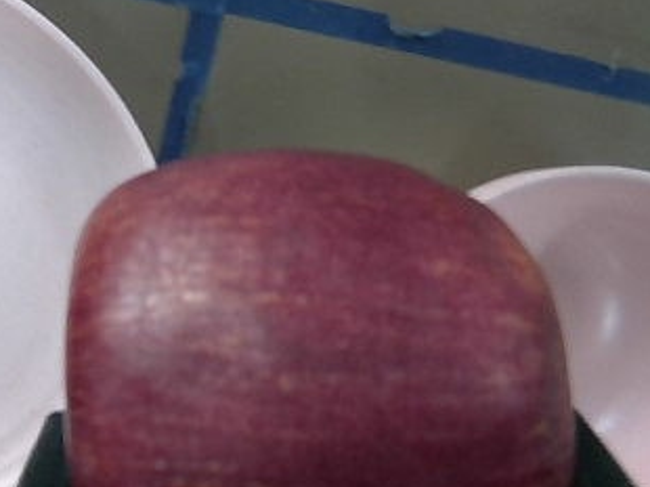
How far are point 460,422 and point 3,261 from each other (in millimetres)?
209

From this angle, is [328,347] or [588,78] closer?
[328,347]

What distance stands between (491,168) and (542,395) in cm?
19.2

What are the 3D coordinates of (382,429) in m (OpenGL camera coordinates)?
(0.007, -0.022, -0.120)

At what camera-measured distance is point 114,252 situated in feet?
0.428

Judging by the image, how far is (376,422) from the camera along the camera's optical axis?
0.120 metres

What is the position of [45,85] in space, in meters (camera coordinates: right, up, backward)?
(-0.080, 0.045, -0.273)

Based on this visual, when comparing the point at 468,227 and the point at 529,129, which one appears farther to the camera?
the point at 529,129

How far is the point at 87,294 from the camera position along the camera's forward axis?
130 millimetres

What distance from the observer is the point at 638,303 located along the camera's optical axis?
322mm

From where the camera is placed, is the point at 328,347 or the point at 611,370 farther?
the point at 611,370

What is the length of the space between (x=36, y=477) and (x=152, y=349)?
0.085 ft

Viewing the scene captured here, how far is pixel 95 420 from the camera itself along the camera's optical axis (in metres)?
0.123

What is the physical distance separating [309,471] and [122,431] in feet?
0.077

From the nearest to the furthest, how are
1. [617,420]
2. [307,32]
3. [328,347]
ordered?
1. [328,347]
2. [307,32]
3. [617,420]

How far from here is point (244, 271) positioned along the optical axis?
0.124 metres

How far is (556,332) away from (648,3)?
201 millimetres

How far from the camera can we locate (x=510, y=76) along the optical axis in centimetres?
30.9

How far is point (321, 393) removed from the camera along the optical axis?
4.69 inches

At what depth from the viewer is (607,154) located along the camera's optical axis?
321 mm

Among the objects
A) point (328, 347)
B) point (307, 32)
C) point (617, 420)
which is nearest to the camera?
point (328, 347)

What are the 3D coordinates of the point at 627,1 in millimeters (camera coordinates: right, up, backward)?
(92, 74, -307)
